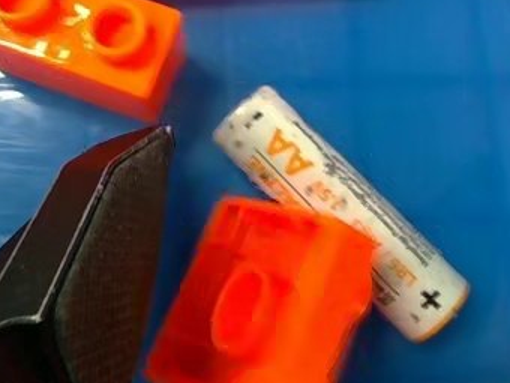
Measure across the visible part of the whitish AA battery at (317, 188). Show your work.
Actual size ~ 5.1 cm
Edges: (237, 107), (448, 320)
Size in pixels = sqrt((448 - 237)**2 + (320 - 107)**2) = 300 px
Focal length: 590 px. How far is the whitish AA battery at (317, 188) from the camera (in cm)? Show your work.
Distance from the camera = focal length * actual size / size in pixels = 590 * 5.1 / 300 = 10.0 cm
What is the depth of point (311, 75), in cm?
11.9
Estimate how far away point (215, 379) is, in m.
0.090
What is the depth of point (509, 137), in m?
0.120
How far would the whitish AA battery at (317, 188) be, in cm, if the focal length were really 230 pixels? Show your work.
Distance from the camera = focal length * actual size / size in pixels = 230 * 5.1 / 300 = 3.9 cm
